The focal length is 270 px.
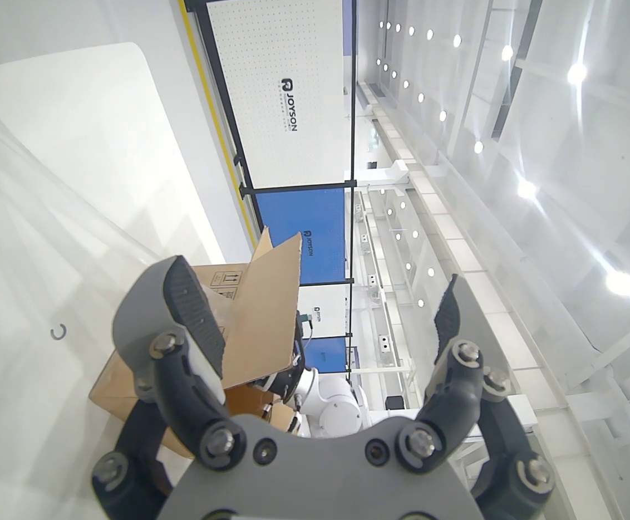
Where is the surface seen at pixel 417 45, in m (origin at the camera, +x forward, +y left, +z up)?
(6.601, -2.611, 5.530)

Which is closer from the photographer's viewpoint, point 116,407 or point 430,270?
point 116,407

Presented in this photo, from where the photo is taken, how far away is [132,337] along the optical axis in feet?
0.269

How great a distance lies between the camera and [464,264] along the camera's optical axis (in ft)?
16.802

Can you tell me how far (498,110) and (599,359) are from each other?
4.231 metres

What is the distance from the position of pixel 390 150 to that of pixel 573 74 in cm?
475.5

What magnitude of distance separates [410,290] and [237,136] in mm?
5884

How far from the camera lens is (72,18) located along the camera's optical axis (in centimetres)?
94.0

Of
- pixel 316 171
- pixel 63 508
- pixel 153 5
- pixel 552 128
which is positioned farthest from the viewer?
pixel 552 128

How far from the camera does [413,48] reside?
6.756 m

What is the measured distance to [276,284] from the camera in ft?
1.230

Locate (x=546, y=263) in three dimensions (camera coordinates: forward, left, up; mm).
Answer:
(3835, -3536, -55)

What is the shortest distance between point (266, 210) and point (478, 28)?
5262 mm

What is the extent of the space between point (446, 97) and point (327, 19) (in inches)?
204.01

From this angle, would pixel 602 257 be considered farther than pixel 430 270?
No

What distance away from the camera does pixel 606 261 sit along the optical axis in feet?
9.653

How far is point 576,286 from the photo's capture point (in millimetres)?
3383

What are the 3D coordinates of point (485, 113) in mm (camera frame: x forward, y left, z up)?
(4764, -3161, 2733)

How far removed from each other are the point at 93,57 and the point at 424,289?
275.98 inches

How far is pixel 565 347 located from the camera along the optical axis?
3563 mm

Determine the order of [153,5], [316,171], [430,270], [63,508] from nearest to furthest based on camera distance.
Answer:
[63,508] → [153,5] → [316,171] → [430,270]

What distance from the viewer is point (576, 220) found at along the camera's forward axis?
3.315 metres

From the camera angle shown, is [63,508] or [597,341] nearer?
[63,508]
